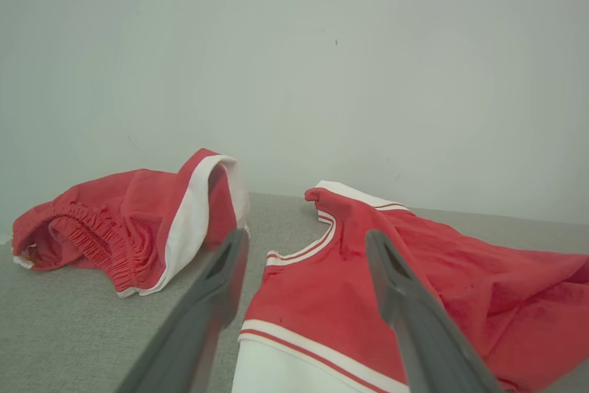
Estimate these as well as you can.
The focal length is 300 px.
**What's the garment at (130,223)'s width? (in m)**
0.215m.

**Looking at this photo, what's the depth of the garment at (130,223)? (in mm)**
257mm.

